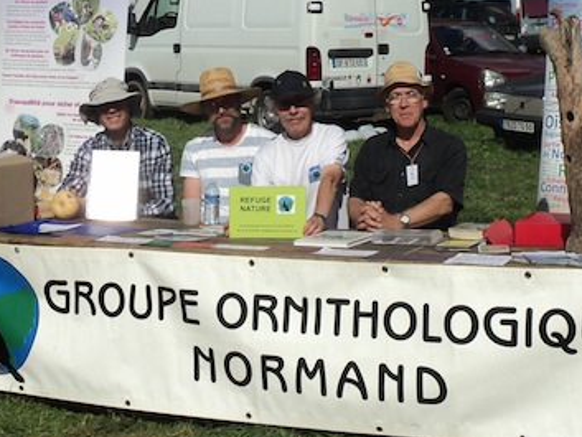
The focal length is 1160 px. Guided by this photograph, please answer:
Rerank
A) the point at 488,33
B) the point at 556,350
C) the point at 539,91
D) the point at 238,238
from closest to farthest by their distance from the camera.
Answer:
1. the point at 556,350
2. the point at 238,238
3. the point at 539,91
4. the point at 488,33

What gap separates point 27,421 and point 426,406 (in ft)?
5.61

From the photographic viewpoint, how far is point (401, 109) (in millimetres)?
5429

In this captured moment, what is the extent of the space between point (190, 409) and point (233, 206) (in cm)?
85

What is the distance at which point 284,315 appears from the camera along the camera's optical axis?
4453 millimetres

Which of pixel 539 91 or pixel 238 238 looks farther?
pixel 539 91

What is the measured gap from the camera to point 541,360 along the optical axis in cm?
413

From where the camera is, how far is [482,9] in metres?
21.2

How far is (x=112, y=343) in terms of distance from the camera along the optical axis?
187 inches

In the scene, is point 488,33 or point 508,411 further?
point 488,33

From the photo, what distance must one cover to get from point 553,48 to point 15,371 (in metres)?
2.61

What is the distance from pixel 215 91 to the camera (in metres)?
5.84

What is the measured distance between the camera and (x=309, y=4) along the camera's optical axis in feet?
46.3

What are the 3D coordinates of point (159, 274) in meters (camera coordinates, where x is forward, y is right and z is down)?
(4.63, -0.52, 0.22)

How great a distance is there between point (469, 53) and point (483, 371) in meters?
11.7

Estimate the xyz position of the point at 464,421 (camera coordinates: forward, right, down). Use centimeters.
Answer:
(428, 63, 74)

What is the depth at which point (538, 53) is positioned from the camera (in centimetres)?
1575

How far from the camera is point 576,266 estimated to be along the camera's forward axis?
4076mm

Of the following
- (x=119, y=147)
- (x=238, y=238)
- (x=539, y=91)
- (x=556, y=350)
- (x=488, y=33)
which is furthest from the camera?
(x=488, y=33)

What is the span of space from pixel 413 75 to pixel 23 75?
3.27m

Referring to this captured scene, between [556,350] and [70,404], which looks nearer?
[556,350]

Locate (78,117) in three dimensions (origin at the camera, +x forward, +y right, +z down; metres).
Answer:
(7.53, -1.38, -0.65)

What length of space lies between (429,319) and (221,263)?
2.75 feet
